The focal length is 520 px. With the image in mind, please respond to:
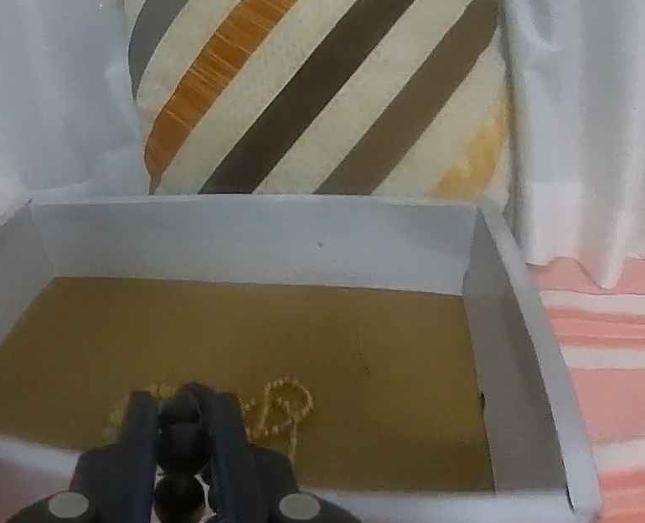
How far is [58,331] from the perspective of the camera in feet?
1.457

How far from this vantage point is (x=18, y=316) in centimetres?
45.7

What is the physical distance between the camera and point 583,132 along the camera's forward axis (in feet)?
1.585

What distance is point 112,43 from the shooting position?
0.487m

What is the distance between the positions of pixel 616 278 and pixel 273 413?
398 millimetres

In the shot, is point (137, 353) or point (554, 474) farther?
point (137, 353)

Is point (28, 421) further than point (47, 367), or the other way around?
point (47, 367)

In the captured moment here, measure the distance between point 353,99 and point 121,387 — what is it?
1.046 ft

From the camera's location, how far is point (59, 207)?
0.475 meters

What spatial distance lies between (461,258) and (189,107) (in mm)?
291

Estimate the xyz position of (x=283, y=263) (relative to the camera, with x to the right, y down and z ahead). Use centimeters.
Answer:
(-3.8, 0.2, 50.0)

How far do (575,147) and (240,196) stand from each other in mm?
357

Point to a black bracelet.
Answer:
[178, 515]

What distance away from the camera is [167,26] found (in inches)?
17.28

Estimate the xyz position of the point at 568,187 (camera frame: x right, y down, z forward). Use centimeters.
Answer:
(27.2, -7.8, 51.1)

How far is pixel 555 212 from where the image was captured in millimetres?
519

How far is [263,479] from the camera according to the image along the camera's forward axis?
0.271 ft
